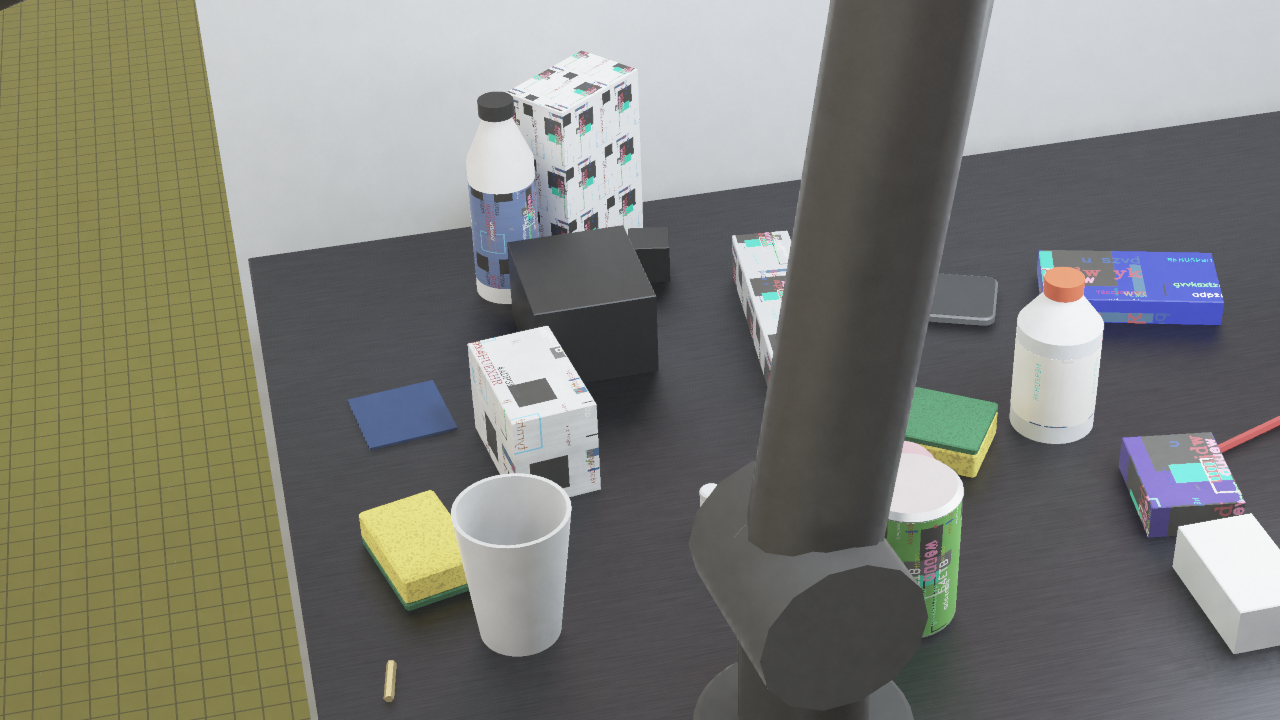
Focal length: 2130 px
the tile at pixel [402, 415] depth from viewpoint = 6 feet
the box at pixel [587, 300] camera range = 6 feet
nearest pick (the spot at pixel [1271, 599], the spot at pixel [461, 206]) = The spot at pixel [1271, 599]
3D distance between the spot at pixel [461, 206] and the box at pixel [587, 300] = 1 foot
